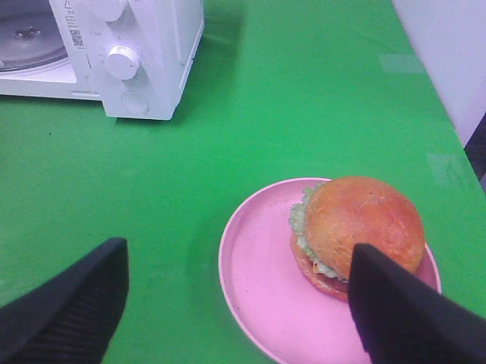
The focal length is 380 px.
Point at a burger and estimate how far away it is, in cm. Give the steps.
Pixel: (346, 211)
Edges: (294, 258), (414, 207)
Size in pixels = sqrt((414 - 294)^2 + (258 - 207)^2) = 130 px
Actual size: about 11.4 cm
Depth = focal length * actual size / size in pixels = 380 * 11.4 / 130 = 33.3 cm
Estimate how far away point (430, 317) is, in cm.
8.0
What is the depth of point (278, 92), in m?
0.583
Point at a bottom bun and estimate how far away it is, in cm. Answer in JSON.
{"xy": [304, 263], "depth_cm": 34.7}
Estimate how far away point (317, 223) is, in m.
0.316
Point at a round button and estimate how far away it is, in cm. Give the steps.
Pixel: (122, 64)
Edges: (113, 76), (131, 49)
Size in pixels = sqrt((131 - 113)^2 + (76 - 49)^2) = 32 px
Actual size: about 3.8 cm
Depth = focal length * actual size / size in pixels = 380 * 3.8 / 32 = 45.1 cm
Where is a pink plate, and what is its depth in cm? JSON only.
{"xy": [296, 324], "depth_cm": 33.6}
